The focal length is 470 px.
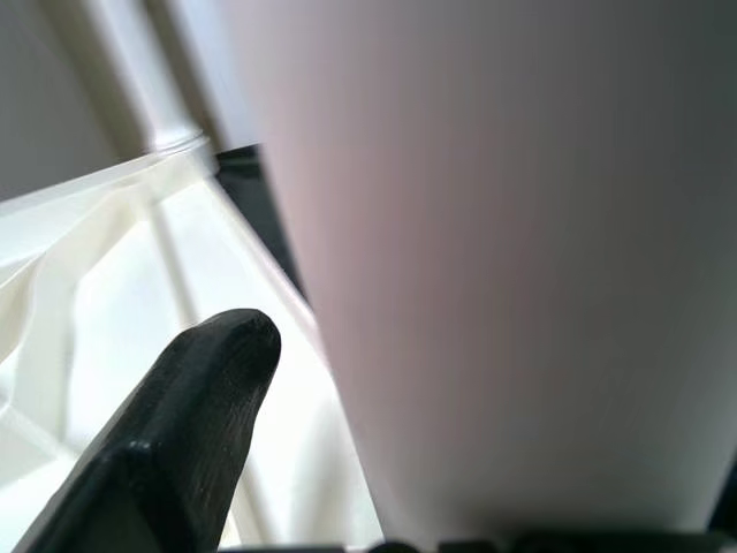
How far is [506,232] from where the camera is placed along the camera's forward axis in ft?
0.125

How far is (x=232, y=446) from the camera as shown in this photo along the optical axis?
2.87 inches

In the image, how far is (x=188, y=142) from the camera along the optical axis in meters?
0.425

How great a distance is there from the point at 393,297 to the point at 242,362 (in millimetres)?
43

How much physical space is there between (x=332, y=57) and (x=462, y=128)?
1.2 centimetres

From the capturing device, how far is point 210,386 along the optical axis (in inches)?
2.74

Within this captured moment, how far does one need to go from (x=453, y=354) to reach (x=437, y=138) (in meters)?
0.021

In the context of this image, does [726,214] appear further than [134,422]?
No

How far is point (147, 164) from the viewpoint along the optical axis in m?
0.407

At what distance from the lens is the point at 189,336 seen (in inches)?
3.17

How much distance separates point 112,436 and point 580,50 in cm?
6.8

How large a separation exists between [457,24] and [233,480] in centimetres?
7.0

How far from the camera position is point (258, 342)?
86mm

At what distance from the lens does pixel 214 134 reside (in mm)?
438

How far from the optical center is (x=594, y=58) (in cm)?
3.2

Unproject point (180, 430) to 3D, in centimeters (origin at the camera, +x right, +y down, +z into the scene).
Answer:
(-2.6, 2.2, 6.2)

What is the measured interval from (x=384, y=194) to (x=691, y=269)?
29 millimetres

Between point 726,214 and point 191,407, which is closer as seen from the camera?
point 726,214

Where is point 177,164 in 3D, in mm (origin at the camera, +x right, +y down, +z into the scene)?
(-175, -96, 421)

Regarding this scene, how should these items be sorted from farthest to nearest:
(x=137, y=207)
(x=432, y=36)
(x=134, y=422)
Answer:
(x=137, y=207)
(x=134, y=422)
(x=432, y=36)

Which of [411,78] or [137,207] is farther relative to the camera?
[137,207]

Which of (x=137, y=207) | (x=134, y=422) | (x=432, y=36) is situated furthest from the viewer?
(x=137, y=207)

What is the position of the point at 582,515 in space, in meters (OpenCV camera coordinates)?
(0.026, 0.030, 0.055)
